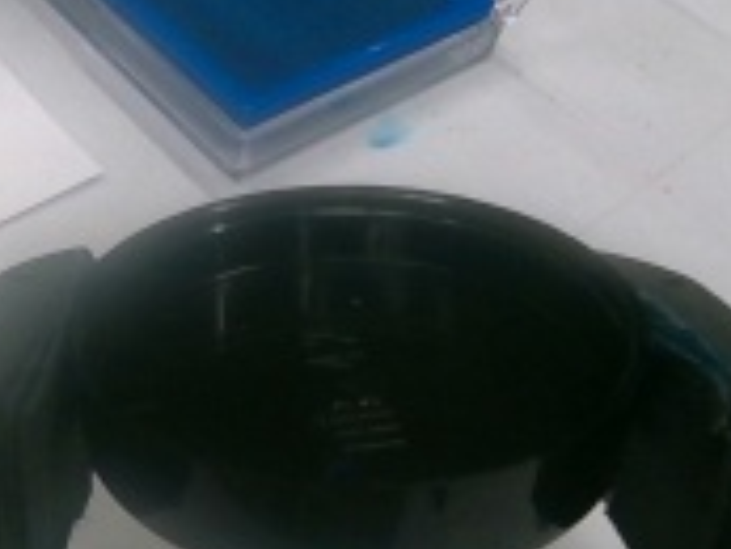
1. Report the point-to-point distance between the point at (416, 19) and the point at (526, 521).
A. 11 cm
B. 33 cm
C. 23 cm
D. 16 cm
D
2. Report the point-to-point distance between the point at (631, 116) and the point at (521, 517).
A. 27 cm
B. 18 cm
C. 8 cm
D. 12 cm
B
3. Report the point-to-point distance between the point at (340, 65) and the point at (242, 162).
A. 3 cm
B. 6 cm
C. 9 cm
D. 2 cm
A
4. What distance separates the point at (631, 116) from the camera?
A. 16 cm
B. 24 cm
B
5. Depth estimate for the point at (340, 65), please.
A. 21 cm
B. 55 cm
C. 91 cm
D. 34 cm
A
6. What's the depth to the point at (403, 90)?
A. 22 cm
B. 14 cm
A
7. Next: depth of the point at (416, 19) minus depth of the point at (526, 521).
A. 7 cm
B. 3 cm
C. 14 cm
C
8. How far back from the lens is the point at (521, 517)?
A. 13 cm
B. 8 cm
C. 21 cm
B
